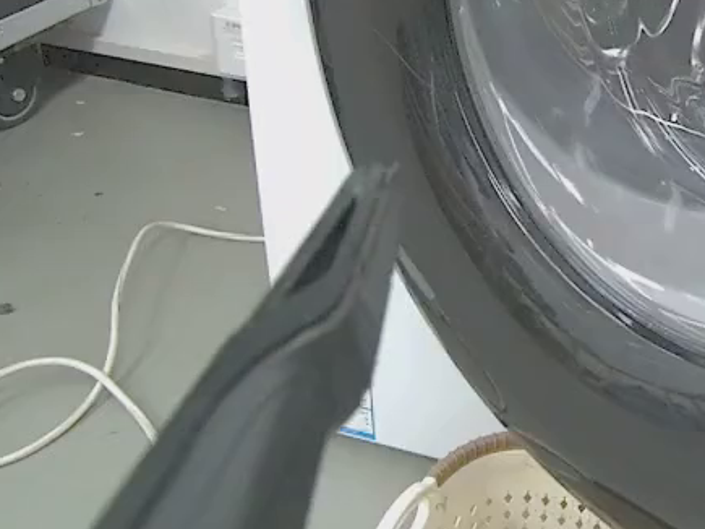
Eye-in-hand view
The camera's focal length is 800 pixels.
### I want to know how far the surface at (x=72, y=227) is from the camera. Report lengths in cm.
108.5 cm

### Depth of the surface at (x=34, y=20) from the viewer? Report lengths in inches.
47.7 in

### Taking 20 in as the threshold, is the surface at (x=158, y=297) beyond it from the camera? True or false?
True

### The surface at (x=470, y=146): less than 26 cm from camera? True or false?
False

